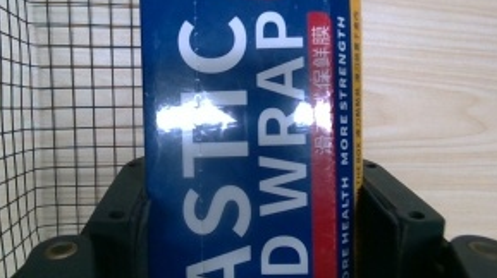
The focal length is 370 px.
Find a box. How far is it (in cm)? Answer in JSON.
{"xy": [250, 23], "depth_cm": 7.8}
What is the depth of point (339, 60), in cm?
7.8
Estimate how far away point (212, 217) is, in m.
0.081
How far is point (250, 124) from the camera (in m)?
0.079
